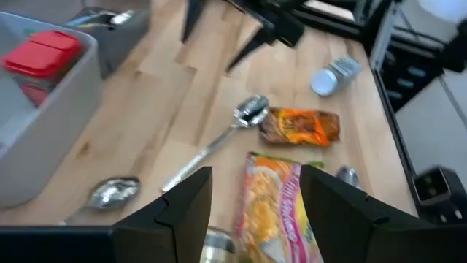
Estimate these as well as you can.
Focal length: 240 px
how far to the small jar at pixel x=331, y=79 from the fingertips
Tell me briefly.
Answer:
36.1 cm.
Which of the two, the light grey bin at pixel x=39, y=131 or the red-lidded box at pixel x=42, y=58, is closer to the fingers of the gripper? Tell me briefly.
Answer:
The light grey bin.
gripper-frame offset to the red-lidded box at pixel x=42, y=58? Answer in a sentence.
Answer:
Move 20.5 cm to the left, 4.6 cm up and 15.0 cm forward.
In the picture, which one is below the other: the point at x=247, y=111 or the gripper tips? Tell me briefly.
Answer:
In the picture, the gripper tips are below the point at x=247, y=111.
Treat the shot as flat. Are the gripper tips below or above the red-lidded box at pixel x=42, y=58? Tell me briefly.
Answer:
In the shot, the gripper tips are below the red-lidded box at pixel x=42, y=58.
